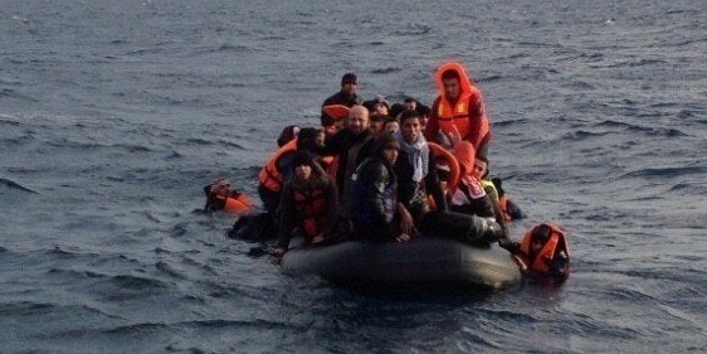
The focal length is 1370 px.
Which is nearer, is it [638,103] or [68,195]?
[68,195]

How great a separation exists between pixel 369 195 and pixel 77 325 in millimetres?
2643

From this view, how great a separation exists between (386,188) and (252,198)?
601 cm

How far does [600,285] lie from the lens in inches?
489

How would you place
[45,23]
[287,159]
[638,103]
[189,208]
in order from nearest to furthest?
[287,159], [189,208], [638,103], [45,23]

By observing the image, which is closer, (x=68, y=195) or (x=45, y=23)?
(x=68, y=195)

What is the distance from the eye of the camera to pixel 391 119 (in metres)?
12.3

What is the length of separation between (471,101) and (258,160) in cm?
727

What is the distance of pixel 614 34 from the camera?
171ft

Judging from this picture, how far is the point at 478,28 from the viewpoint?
62.4 metres

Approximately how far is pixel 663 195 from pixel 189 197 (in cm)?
606

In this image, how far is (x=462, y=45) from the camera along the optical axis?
47777 mm

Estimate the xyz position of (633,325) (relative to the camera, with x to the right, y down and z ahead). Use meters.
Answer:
(2.28, 1.21, 11.18)

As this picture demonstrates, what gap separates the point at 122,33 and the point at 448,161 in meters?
52.4

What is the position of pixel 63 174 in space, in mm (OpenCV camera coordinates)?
(-4146, -36, 19637)

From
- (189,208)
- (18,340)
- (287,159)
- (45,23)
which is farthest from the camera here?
(45,23)

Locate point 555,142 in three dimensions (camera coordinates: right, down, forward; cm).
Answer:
(320, -54, 2180)

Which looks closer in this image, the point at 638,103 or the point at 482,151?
the point at 482,151

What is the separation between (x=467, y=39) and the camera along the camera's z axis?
5219 centimetres

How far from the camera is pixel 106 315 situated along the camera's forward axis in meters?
11.6

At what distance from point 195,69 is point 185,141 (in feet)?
54.1

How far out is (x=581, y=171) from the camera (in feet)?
61.9

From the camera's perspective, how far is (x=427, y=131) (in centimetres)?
1421
